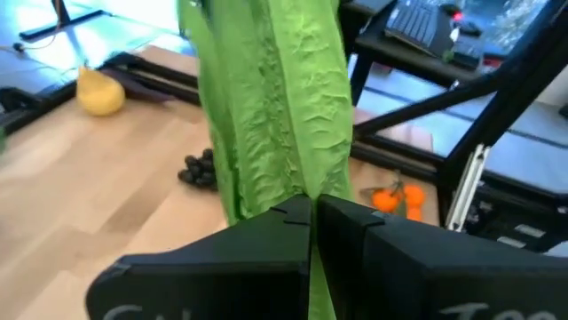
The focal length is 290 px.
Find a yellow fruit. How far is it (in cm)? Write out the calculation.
Position in the image: (99, 89)
Edge pixels: (93, 115), (104, 74)
Apparent span = sqrt((104 - 93)^2 + (115 - 74)^2) = 42 px
Physical span ≈ 7.7 cm
Distance = focal length * physical span / apparent span = 290 * 7.7 / 42 = 53.2 cm
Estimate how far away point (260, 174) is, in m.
0.13
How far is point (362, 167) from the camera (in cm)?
57.3
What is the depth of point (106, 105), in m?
0.53
